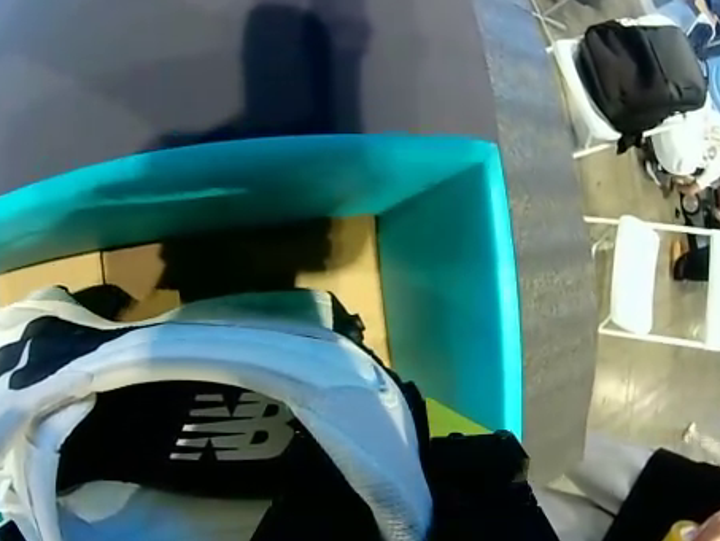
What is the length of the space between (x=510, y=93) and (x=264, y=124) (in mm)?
247

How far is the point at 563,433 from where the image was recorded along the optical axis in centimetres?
30.4

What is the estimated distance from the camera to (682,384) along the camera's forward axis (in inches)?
69.68

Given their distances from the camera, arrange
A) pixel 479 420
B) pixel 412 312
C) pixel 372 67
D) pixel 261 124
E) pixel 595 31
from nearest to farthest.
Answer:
pixel 479 420 → pixel 412 312 → pixel 261 124 → pixel 372 67 → pixel 595 31

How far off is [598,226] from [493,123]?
145.0 centimetres

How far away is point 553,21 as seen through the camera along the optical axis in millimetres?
1315

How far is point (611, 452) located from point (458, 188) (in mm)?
759

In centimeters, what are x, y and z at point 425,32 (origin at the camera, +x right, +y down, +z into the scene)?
(5.5, -23.1, 26.3)

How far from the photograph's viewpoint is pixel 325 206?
0.19 meters

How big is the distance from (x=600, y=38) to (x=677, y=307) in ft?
7.08

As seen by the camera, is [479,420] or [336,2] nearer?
[479,420]

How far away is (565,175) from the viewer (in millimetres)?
309

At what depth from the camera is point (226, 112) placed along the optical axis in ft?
0.72

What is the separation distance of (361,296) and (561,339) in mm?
224

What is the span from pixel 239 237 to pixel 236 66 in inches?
5.53

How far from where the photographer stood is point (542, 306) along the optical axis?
0.29m

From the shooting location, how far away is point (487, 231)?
0.389 ft

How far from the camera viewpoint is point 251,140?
0.09 metres

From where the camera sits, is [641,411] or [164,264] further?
[641,411]

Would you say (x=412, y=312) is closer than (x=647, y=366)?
Yes

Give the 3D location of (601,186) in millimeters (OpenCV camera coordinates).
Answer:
(1243, -447, 1383)

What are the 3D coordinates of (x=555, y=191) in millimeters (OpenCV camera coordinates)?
(202, -84, 302)

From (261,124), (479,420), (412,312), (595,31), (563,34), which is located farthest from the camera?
(563,34)
